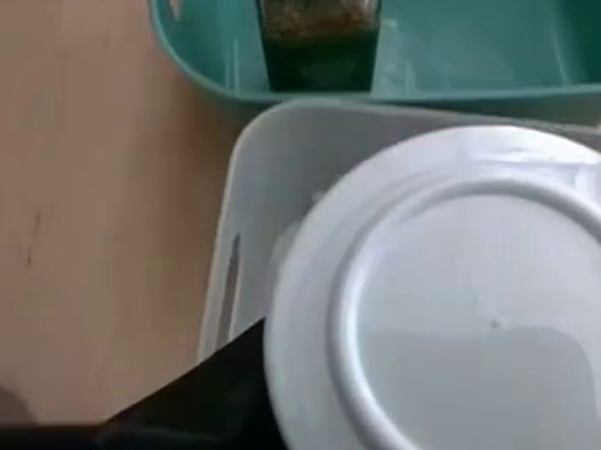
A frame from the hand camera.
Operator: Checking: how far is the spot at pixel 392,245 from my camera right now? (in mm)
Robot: About 54 mm.
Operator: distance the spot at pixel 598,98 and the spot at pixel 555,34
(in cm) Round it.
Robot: Best guess: 12 cm.
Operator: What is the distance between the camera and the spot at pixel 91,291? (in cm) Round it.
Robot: Around 25 cm.
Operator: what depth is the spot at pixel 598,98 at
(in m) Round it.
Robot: It's 0.19 m away.
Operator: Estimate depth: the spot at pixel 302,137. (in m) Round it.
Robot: Its depth is about 0.20 m.
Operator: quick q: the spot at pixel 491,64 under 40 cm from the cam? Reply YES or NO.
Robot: YES
